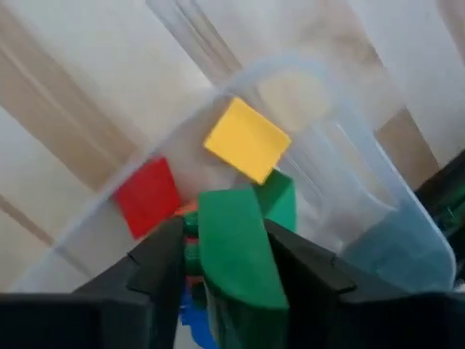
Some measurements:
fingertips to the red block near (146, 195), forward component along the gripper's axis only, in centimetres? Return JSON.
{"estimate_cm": 6.6}
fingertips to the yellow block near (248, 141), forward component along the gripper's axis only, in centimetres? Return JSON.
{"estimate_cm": 6.5}
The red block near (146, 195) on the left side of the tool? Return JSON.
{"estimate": true}
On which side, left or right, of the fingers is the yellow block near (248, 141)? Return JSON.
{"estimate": "right"}
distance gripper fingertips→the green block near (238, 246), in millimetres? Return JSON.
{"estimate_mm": 25}
